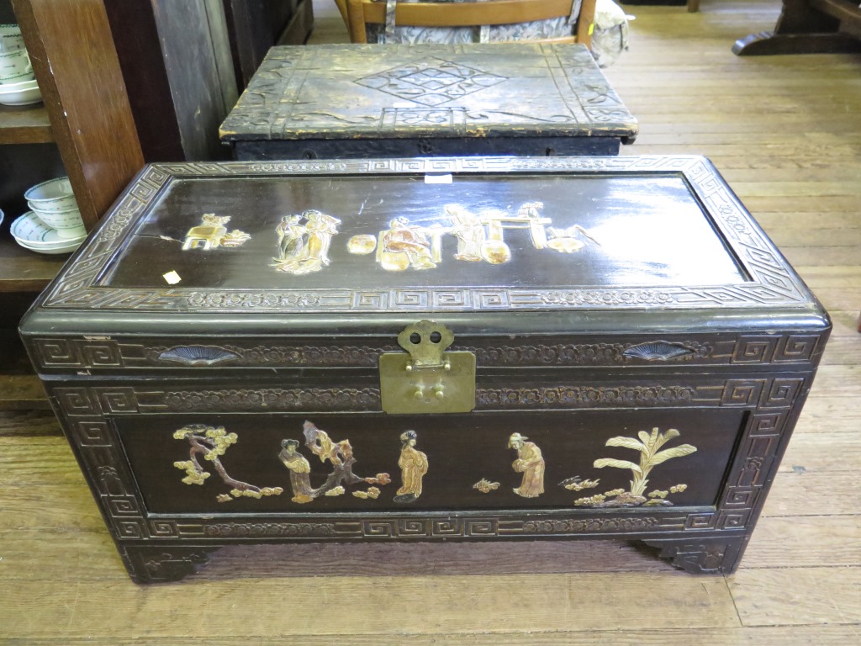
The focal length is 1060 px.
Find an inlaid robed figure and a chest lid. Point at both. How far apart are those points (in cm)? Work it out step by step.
Inlaid robed figure: pixel (410, 468), depth ~ 137.3 cm
Chest lid: pixel (426, 253), depth ~ 136.5 cm
Difference across the image ~ 27.8 cm
Depth difference = 137.3 - 136.5 = 0.8 cm
Straight-line distance = sqrt(difference across the image**2 + depth difference**2) = sqrt(27.8**2 + 0.8**2) = 27.8 cm
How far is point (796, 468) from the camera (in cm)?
165.4
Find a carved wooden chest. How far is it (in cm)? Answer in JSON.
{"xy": [425, 356], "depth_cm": 125.6}
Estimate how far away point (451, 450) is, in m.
1.36
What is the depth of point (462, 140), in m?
1.72
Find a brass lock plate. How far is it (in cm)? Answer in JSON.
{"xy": [427, 373], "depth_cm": 127.5}
